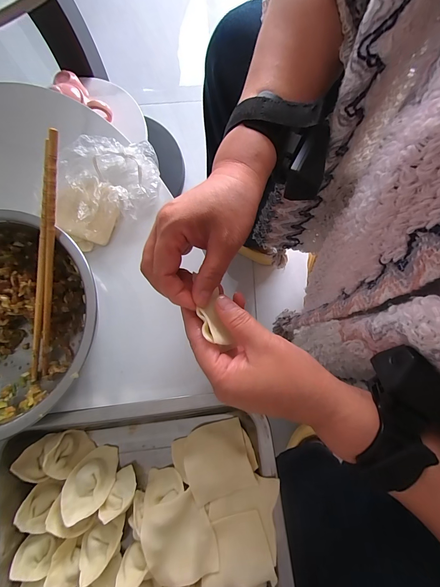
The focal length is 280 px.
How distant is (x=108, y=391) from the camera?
0.972 feet

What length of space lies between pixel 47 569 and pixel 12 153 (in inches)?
23.19

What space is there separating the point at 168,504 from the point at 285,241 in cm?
37.4

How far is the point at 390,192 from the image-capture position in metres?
0.187

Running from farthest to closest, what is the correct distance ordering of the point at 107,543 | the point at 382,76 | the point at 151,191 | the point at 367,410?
1. the point at 151,191
2. the point at 107,543
3. the point at 382,76
4. the point at 367,410

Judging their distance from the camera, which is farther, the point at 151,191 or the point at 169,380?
the point at 151,191

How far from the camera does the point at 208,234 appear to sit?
0.208 meters

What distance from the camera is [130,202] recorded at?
0.321m

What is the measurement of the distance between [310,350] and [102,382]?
0.834 feet

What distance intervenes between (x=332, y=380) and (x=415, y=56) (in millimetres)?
253

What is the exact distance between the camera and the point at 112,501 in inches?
10.17

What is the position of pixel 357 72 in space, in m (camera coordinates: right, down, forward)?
(0.103, -0.166, 0.212)

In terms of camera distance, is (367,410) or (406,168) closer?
(406,168)

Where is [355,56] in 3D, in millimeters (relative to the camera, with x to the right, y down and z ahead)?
(99, -174, 207)

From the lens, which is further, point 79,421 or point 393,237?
point 79,421

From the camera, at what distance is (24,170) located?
529mm

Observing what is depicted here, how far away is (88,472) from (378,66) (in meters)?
0.417

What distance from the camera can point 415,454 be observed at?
0.176 m

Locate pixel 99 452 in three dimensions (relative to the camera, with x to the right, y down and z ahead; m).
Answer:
(-0.120, 0.159, 0.281)

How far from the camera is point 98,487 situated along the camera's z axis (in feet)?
0.863

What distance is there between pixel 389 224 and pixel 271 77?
153 millimetres

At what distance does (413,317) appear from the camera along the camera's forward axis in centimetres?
18.2

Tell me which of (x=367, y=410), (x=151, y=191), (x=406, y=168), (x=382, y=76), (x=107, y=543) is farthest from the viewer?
(x=151, y=191)
